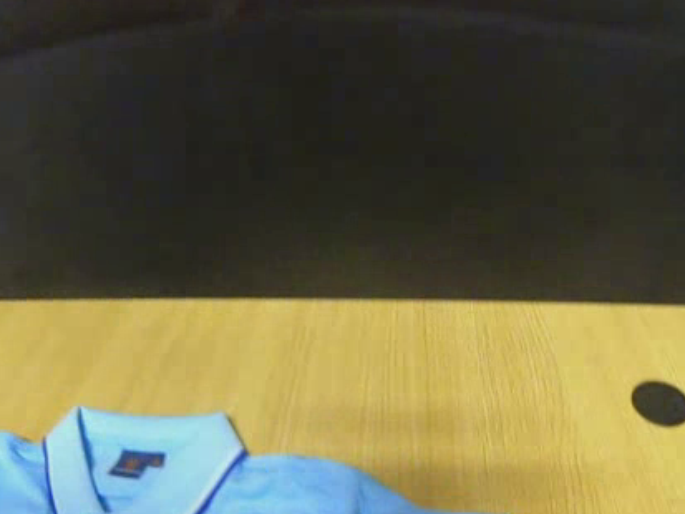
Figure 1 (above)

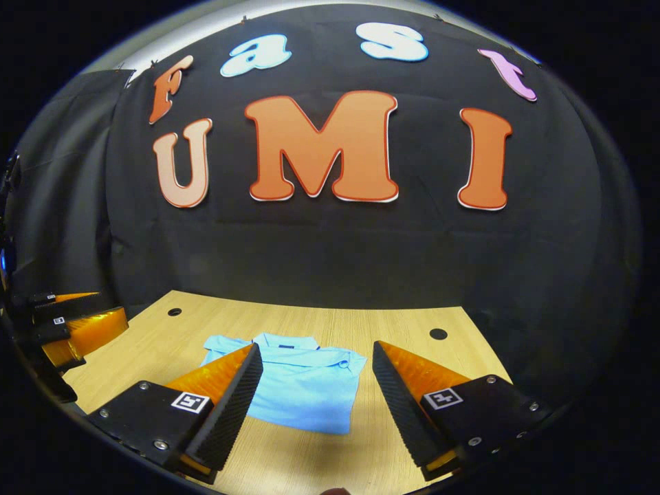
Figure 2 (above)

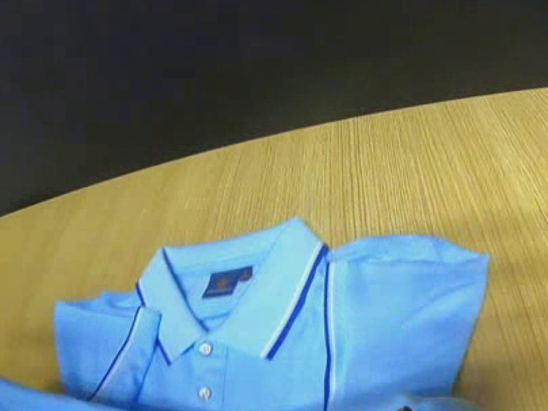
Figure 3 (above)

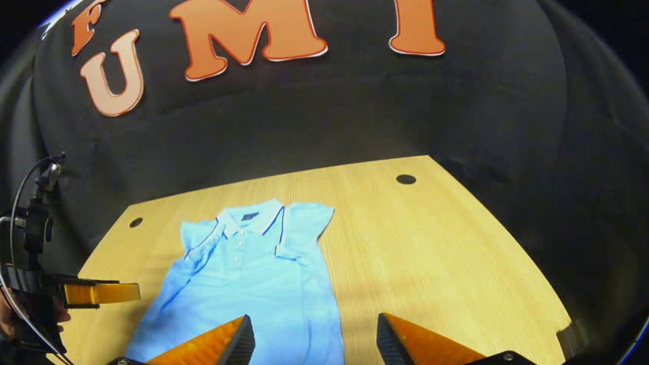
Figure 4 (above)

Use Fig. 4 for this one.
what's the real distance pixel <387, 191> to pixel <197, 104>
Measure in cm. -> 53.8 cm
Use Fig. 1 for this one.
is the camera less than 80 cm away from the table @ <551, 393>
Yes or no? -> yes
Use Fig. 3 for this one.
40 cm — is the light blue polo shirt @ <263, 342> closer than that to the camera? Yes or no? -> yes
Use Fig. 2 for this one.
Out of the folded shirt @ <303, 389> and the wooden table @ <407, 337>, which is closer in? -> the folded shirt
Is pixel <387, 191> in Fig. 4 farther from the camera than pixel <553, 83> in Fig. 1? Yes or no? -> yes
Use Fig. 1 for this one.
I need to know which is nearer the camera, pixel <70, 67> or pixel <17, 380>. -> pixel <70, 67>
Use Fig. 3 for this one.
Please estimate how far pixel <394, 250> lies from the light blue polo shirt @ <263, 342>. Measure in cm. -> 11.1 cm
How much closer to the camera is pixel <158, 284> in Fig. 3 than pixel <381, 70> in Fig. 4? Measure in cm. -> 20.4 cm
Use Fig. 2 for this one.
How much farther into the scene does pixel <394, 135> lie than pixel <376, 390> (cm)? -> 8.6 cm
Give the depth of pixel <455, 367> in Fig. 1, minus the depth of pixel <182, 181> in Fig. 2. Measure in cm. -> -12.6 cm
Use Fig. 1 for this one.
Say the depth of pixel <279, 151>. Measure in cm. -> 37.9 cm
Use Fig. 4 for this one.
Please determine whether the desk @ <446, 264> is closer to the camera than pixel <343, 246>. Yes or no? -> yes
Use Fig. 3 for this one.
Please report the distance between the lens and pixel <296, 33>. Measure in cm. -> 35.7 cm
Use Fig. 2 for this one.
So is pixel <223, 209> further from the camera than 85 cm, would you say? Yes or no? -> no
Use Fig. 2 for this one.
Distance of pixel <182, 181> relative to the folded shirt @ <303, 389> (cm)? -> 68.3 cm
